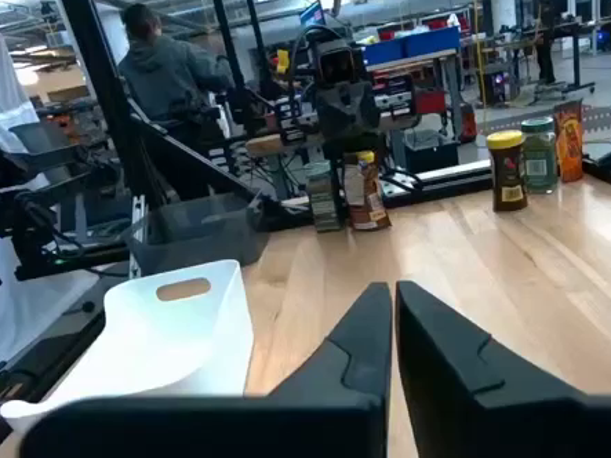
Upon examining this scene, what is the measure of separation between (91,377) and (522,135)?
1.898 feet

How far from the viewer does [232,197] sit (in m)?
0.796

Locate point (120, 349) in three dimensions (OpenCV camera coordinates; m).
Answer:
(-0.184, 0.121, 0.464)

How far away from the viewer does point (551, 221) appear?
51.5 centimetres

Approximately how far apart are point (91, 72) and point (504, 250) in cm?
66.8

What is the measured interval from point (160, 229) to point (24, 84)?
12.336ft

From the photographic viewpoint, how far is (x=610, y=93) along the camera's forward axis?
3.661 metres

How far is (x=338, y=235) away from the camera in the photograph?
643mm

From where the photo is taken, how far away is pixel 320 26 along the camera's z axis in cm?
57.6

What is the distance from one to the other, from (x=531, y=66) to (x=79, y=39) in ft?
14.180

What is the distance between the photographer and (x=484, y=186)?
0.684 metres

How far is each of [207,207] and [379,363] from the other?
754 millimetres

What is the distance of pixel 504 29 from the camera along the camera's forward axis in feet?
12.824

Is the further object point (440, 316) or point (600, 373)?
point (600, 373)

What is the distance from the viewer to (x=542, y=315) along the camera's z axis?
36.2 centimetres

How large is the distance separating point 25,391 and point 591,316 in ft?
1.745

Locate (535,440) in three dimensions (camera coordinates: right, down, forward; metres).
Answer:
(0.021, 0.020, 0.040)

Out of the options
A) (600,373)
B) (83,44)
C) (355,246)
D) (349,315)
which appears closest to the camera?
(349,315)

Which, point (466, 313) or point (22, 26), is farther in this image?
point (22, 26)

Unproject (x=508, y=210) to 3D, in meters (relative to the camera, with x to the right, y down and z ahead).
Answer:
(0.272, -0.025, 0.580)

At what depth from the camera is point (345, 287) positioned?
1.611ft

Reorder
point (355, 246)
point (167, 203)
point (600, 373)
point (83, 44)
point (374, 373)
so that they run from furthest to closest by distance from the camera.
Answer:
1. point (167, 203)
2. point (83, 44)
3. point (355, 246)
4. point (600, 373)
5. point (374, 373)

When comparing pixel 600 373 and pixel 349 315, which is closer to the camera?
pixel 349 315
